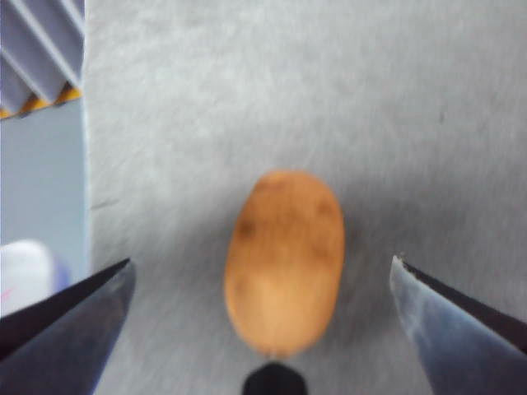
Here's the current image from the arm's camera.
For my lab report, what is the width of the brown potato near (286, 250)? 0.055 meters.
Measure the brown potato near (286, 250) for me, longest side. 0.089 meters.
